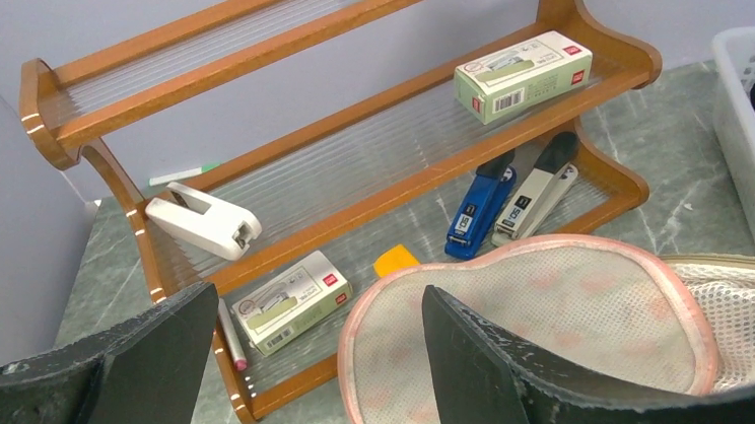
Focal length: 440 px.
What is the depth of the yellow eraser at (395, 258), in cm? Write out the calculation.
Real size ≈ 4.3 cm
Edge pixels: (373, 267), (410, 253)
Apparent size = √((410 − 373)² + (267 − 253)²) = 40 px
Depth = focal length × real size / apparent size = 440 × 4.3 / 40 = 47.3 cm
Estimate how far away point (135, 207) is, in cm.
36.4
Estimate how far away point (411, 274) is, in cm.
43.4
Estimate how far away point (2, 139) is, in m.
0.56
